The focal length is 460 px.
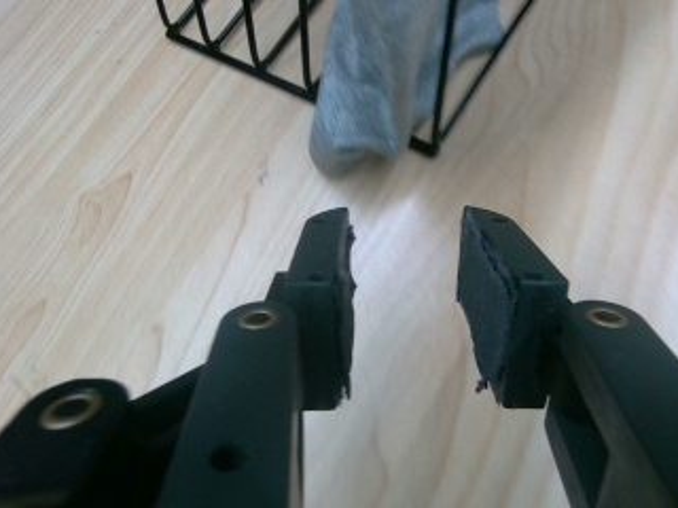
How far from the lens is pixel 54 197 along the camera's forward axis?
230mm

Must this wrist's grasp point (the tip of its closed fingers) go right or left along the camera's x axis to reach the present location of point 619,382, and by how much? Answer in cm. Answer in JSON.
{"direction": "right", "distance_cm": 2.0}

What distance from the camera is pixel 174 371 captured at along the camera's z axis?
0.595ft

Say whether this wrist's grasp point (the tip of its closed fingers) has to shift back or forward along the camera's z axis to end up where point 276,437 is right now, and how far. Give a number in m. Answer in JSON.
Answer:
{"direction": "back", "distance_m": 0.056}

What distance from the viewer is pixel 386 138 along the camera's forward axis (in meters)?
0.167

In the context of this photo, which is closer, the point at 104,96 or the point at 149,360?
the point at 149,360

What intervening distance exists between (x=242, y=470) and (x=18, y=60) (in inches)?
12.30

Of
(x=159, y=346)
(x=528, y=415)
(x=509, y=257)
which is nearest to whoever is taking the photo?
(x=509, y=257)

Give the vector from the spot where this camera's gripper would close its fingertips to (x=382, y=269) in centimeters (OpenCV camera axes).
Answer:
(-0.2, 0.4, 6.0)

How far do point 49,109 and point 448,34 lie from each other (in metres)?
0.210

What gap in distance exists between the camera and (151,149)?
22.3cm

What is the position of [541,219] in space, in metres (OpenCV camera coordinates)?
(0.073, -0.013, 0.160)

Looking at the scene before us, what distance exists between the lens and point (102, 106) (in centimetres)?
24.2

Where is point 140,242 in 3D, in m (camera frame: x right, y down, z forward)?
(-0.086, -0.005, 0.207)

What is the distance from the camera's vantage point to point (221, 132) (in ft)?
0.705

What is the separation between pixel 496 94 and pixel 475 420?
0.125 m

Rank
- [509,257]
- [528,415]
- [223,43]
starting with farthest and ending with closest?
[223,43]
[528,415]
[509,257]

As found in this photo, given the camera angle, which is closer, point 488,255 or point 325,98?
point 488,255

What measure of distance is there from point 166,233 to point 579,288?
16.6cm

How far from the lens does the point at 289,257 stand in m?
0.184

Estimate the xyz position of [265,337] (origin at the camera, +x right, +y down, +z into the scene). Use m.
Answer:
(-0.011, 0.013, 0.073)

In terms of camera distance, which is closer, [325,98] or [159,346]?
[325,98]

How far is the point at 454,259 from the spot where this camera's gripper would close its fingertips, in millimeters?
59

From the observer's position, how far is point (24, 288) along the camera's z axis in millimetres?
216

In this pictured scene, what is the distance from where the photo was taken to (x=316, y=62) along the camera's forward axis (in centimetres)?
21.1

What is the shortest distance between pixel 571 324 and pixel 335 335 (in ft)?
0.132
